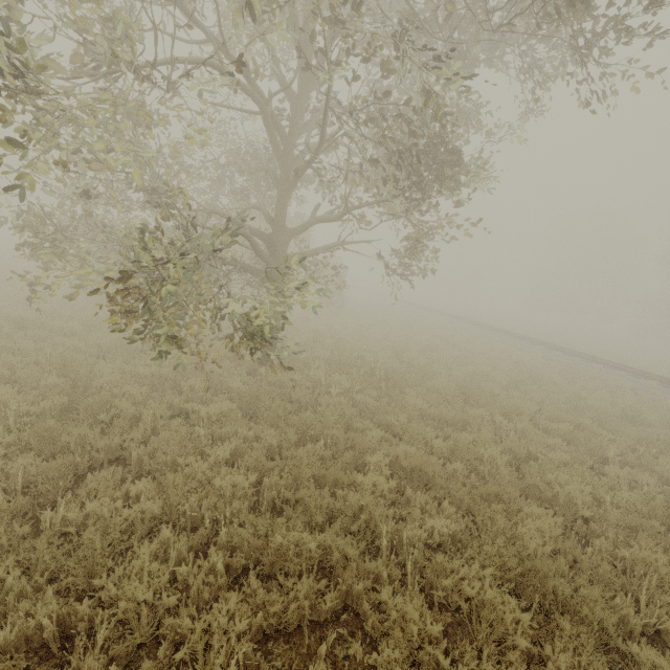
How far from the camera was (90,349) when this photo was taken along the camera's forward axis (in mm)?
9156

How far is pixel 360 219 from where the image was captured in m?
7.96

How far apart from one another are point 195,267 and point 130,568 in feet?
9.97

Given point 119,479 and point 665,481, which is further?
point 665,481

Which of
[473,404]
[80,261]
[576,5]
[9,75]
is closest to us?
[9,75]

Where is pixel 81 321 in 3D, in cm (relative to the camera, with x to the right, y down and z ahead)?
(-815, -42, 1076)

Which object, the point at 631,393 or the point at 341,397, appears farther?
the point at 631,393

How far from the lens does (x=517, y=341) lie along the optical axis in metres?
23.1

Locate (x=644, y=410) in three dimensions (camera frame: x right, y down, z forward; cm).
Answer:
(1120, 275, 1213)

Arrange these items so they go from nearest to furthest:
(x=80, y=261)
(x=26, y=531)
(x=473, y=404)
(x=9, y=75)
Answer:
(x=9, y=75) < (x=26, y=531) < (x=80, y=261) < (x=473, y=404)

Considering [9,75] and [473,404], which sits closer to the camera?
[9,75]

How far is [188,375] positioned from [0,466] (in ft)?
13.2

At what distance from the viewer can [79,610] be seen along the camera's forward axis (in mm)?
3045

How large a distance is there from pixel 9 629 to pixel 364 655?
318 cm

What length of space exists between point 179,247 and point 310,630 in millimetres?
4408

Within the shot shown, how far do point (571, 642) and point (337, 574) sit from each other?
241 centimetres

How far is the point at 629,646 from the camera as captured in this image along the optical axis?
11.6 ft

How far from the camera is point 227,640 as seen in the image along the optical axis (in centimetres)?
318

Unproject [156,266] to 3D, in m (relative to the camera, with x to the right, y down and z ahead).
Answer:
(-2.25, -0.86, 4.21)

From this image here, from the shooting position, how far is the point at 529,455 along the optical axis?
7746 mm

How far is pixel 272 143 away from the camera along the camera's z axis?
27.5 feet

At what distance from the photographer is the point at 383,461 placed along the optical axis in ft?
19.6
